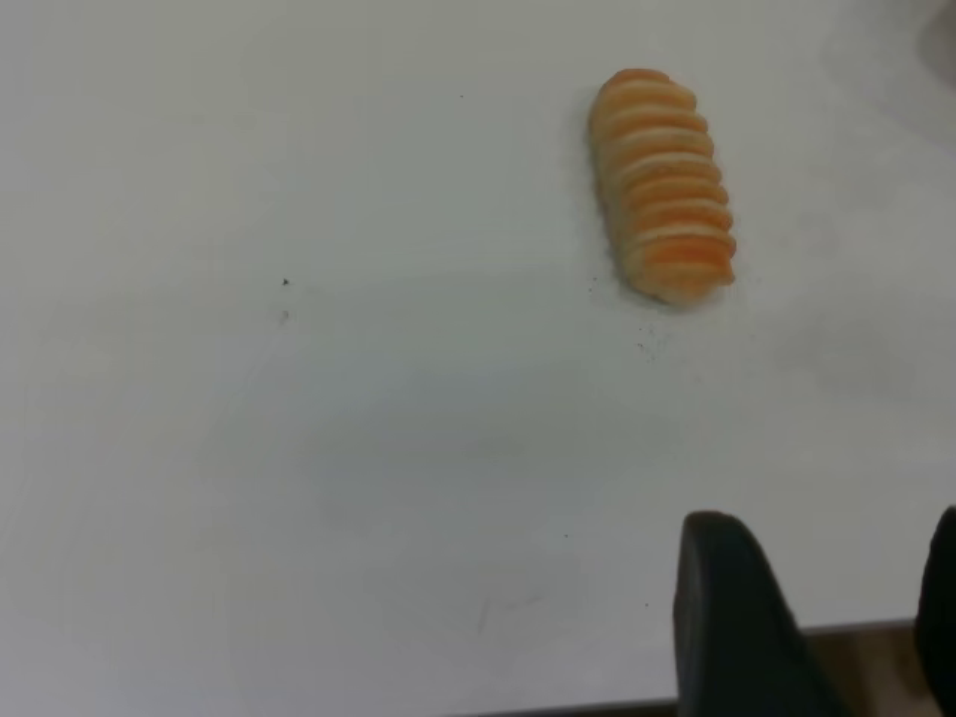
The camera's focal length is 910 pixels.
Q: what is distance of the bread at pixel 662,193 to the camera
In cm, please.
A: 48.1
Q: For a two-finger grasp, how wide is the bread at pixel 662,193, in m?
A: 0.064
